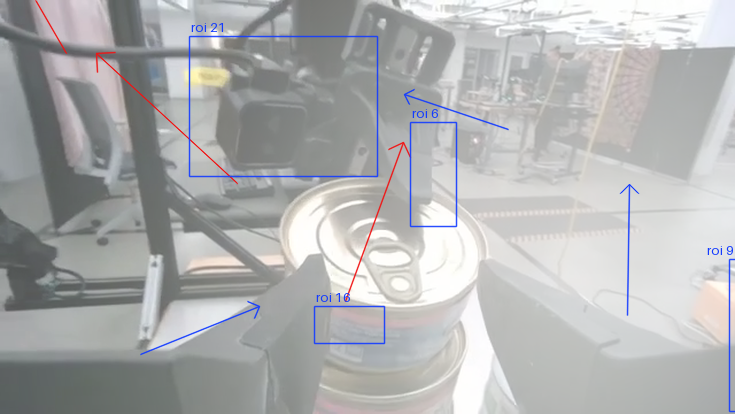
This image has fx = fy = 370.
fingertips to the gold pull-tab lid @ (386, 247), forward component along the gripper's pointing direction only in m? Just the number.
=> 0.043
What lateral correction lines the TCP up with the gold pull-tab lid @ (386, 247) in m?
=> left 0.005
